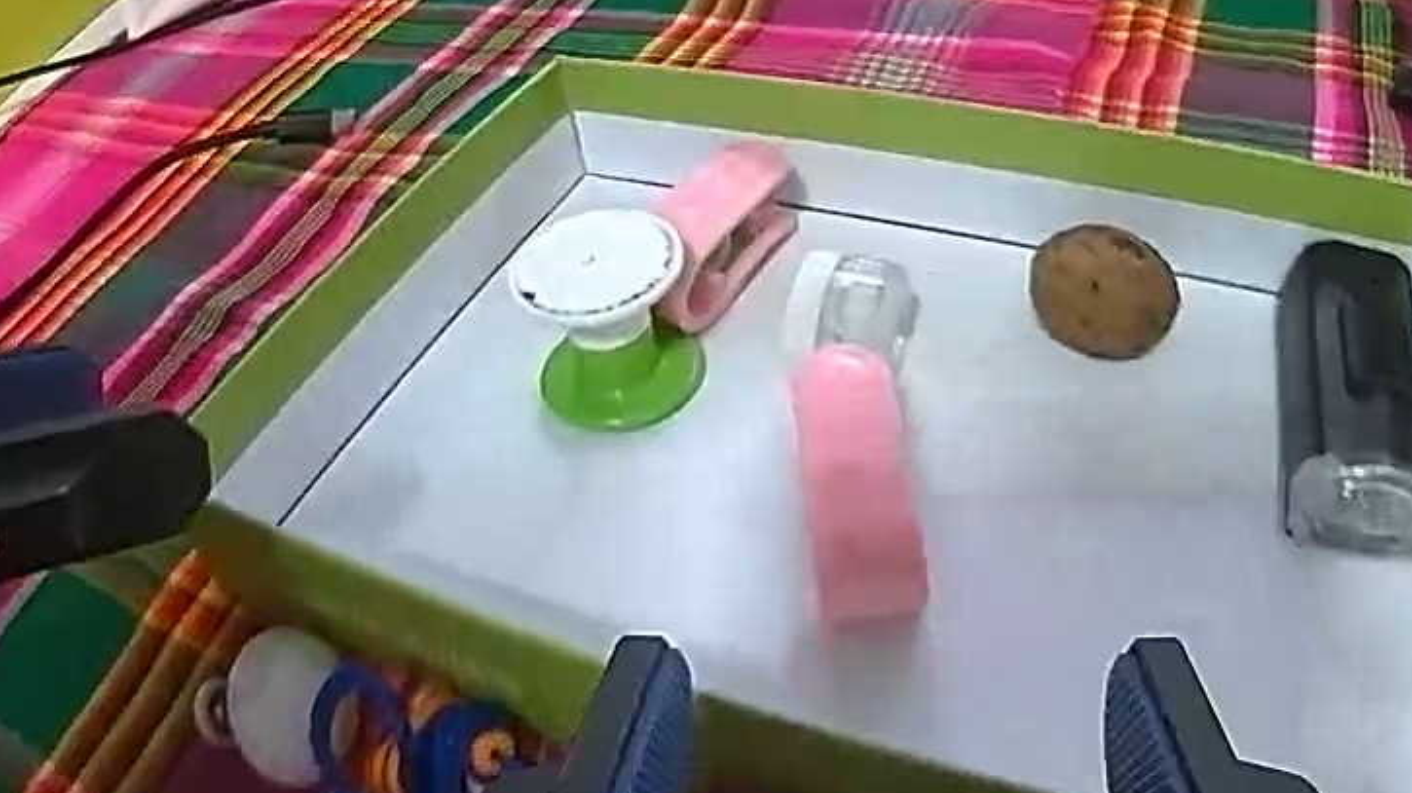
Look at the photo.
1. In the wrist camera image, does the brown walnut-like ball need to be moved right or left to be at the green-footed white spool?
Left.
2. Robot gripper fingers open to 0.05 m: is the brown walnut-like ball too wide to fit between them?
No.
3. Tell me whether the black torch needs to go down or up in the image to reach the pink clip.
Up.
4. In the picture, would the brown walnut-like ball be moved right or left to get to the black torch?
Right.
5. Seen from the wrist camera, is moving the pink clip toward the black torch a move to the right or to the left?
Right.
